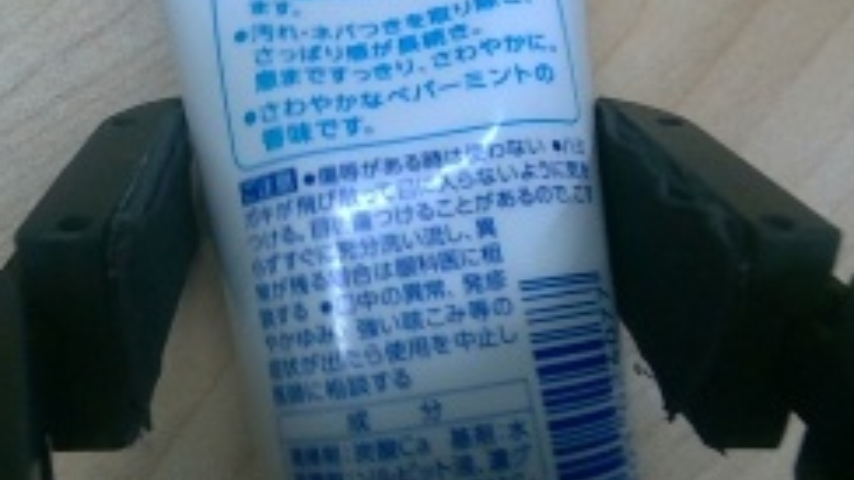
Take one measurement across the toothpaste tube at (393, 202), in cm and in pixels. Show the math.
Physical size ≈ 4.5 cm
Edge pixels: (211, 221), (601, 182)
Size in pixels = √((601 - 211)² + (221 - 182)²) = 392 px
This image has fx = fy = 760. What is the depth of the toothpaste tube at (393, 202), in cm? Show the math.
Distance = focal length × physical size / size in pixels = 760 × 4.5 / 392 = 8.7 cm
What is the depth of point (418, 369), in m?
0.08
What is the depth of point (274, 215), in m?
0.08
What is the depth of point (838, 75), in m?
0.11
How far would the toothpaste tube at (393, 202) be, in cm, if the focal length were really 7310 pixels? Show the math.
Distance = focal length × physical size / size in pixels = 7310 × 4.5 / 392 = 83.9 cm
